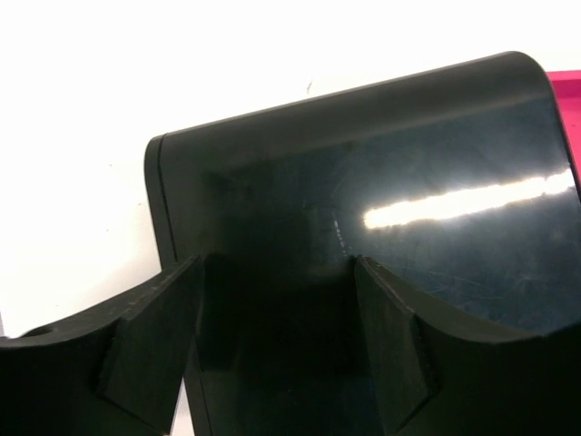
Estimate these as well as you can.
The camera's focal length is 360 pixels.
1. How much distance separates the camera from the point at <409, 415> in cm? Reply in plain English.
It's about 8.3 cm away.
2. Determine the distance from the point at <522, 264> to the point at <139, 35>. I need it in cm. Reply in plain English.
The distance is about 39.6 cm.
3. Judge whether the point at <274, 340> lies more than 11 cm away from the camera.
Yes.
